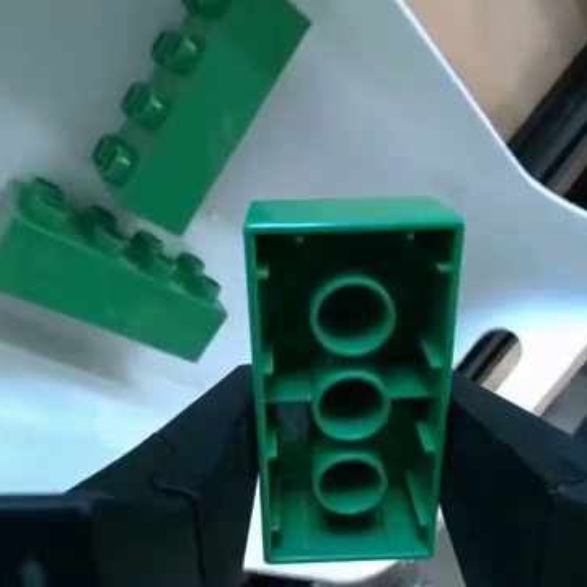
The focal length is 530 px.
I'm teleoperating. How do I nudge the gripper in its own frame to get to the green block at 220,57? 1.1 inches to the left, then 2.5 inches up, then 1.7 inches forward
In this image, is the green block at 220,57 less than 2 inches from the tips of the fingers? no
